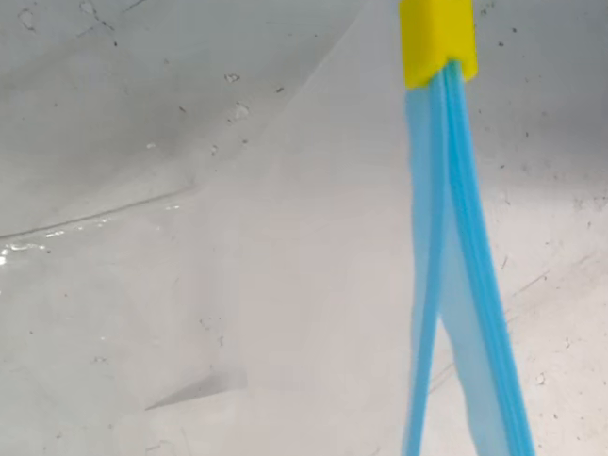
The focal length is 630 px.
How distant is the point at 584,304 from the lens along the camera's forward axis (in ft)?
0.80

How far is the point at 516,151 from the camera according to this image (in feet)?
0.81

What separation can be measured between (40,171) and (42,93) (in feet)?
0.08

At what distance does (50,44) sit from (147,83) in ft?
0.10

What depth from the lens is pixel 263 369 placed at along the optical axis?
9.10 inches

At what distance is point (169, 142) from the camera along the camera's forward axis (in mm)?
234

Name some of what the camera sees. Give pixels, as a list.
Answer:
- zipper [471,373]

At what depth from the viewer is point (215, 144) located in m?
0.24

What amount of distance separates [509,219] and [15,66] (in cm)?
17.5

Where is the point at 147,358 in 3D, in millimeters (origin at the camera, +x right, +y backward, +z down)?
(-53, -228, 44)

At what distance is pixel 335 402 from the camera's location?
23.2 cm

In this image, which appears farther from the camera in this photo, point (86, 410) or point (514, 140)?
point (514, 140)

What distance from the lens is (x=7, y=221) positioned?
0.23m

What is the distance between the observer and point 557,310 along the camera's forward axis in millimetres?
243

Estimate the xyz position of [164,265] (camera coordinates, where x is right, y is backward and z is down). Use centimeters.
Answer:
(-4.6, -23.1, 1.4)

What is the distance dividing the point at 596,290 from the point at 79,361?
0.641ft
